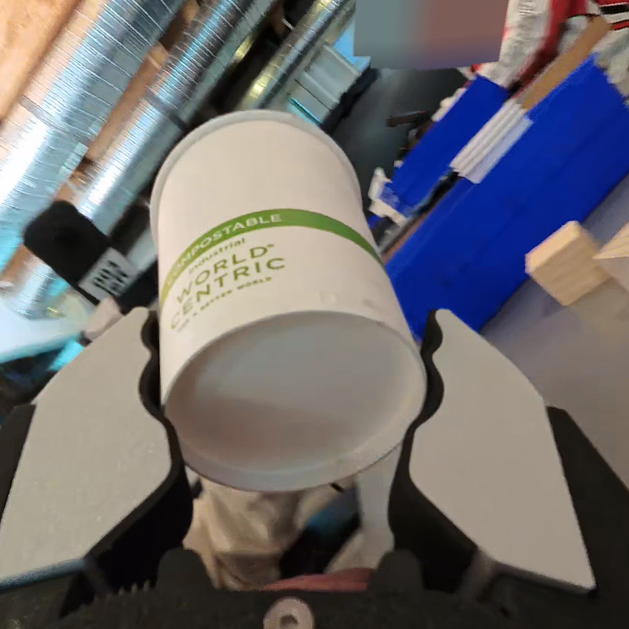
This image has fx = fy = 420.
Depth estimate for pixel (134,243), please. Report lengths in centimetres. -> ~473.5 centimetres
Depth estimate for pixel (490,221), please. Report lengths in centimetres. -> ~41.5 centimetres
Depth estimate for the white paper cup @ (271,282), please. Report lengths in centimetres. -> ~8.7 centimetres
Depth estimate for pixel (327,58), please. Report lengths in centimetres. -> ~486.3 centimetres
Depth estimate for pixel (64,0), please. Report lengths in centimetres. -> ~280.4 centimetres
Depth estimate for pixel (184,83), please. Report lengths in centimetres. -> ~325.8 centimetres
